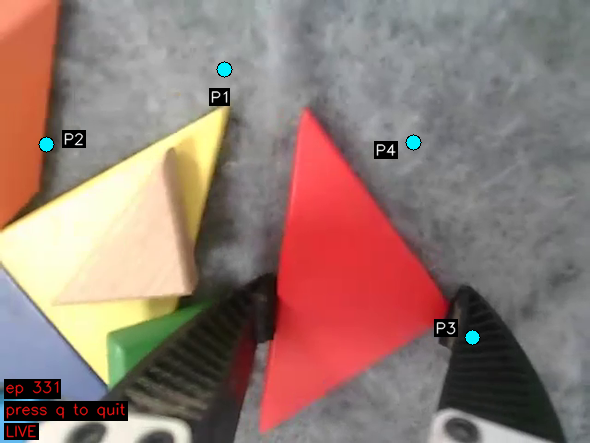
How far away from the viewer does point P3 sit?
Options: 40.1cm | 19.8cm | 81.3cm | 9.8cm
9.8cm
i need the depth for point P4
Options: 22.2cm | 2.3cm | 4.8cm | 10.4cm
10.4cm
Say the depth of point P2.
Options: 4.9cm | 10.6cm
10.6cm
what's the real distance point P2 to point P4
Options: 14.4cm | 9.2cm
9.2cm
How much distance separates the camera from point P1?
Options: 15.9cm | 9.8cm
9.8cm
